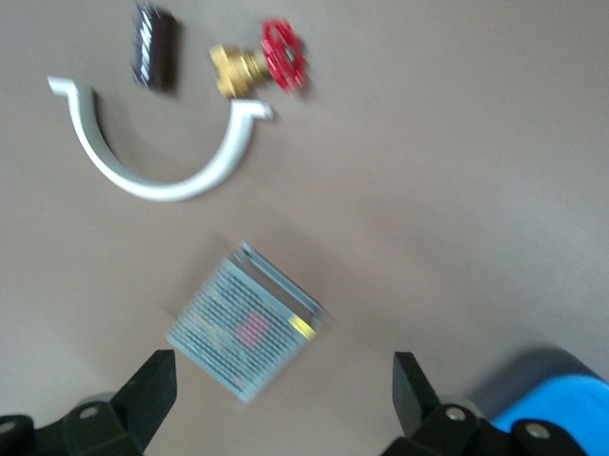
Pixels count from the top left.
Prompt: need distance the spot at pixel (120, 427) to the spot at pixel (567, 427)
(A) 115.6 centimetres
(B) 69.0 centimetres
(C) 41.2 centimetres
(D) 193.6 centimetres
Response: C

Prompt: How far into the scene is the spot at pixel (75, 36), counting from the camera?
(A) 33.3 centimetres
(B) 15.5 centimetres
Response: A

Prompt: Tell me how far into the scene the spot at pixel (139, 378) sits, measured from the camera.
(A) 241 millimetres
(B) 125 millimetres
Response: B

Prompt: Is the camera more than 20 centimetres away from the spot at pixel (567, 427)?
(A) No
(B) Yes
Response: B

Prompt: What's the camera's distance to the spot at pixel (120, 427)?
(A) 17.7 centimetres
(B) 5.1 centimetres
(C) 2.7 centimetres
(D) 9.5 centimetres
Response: D

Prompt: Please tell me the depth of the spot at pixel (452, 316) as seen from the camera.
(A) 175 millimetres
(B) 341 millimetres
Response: B

